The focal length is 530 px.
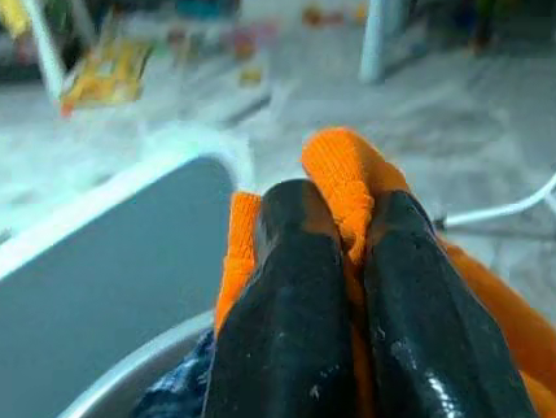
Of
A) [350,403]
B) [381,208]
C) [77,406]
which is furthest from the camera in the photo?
[77,406]

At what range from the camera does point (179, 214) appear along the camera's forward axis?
1.130ft

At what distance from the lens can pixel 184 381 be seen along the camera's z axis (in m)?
0.289

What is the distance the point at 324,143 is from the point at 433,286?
44 millimetres

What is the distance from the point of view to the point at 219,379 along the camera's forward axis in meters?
0.061

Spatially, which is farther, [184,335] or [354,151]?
[184,335]

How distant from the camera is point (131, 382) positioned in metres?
0.287

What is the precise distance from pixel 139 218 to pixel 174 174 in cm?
3.5

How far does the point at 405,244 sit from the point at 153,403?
0.255m

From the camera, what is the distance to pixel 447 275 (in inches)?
2.59

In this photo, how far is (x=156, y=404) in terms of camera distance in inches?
11.40

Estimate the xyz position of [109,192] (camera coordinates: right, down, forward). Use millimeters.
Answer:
(-98, -10, 312)

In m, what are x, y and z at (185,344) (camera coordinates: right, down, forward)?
(-0.051, 0.075, 0.298)

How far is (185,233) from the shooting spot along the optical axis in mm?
354

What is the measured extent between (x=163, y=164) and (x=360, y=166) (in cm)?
25.7

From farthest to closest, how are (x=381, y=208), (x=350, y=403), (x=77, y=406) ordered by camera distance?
1. (x=77, y=406)
2. (x=381, y=208)
3. (x=350, y=403)

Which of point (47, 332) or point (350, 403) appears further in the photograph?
point (47, 332)

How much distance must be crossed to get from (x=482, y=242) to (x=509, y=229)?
0.237 ft

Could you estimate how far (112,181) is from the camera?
0.318 meters

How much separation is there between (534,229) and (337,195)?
1.142m

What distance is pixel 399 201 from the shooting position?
0.269 ft

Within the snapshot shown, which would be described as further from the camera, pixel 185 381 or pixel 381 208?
pixel 185 381

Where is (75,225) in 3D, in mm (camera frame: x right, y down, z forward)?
(-110, 9, 294)
